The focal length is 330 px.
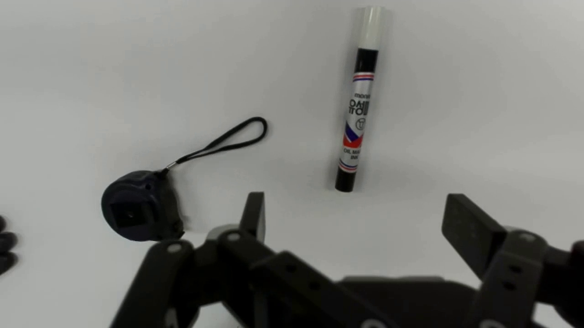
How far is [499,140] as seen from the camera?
10.86 inches

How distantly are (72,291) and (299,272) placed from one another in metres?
0.39

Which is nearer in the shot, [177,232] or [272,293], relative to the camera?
[272,293]

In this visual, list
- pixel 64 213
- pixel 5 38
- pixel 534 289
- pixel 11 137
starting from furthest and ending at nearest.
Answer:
pixel 64 213 → pixel 11 137 → pixel 5 38 → pixel 534 289

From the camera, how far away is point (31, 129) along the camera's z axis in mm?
299

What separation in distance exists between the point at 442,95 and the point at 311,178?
12.7 centimetres

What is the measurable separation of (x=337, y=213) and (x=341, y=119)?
91 mm

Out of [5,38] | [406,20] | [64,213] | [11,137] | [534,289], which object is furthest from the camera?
[64,213]

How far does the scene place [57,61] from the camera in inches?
10.77

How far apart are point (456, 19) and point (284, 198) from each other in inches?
7.78

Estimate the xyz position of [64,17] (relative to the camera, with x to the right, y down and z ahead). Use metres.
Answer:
(-0.178, -0.116, 0.259)

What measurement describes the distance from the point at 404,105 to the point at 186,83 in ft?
0.58

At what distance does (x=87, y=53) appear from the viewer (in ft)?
0.88

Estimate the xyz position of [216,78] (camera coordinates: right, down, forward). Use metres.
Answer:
(-0.062, -0.071, 0.271)

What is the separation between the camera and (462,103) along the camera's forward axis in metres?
0.27

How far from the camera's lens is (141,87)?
0.28m

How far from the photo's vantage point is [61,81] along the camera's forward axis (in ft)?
0.92

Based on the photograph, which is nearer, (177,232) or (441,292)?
(441,292)

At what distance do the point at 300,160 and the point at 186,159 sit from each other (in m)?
0.10

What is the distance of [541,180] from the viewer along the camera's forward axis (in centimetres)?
28.7

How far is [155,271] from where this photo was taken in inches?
3.82

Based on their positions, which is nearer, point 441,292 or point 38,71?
point 441,292

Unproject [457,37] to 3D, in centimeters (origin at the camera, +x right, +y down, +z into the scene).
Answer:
(12.1, -9.5, 24.7)
